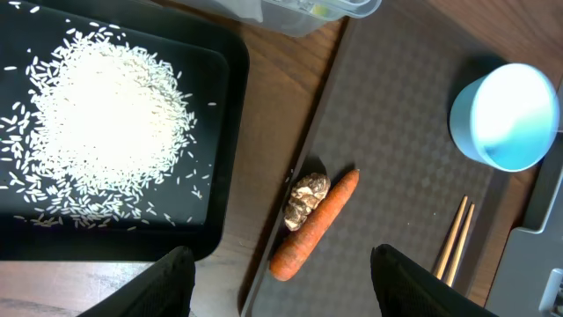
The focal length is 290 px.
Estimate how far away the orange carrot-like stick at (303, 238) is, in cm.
28.6
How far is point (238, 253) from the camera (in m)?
0.28
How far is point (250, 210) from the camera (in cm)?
28.1
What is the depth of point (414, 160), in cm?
34.1
